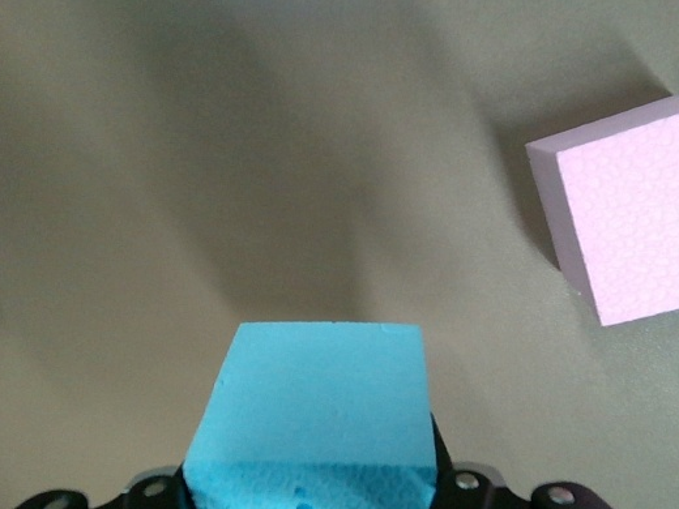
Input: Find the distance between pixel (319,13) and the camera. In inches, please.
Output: 8.4 in
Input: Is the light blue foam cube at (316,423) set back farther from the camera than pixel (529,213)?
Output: no
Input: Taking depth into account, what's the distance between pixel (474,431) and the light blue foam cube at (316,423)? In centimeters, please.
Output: 15.5 cm
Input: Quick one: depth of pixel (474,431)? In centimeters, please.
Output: 24.9 cm
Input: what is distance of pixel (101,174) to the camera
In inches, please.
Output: 10.1 in
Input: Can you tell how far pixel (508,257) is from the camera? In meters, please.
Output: 0.223 m
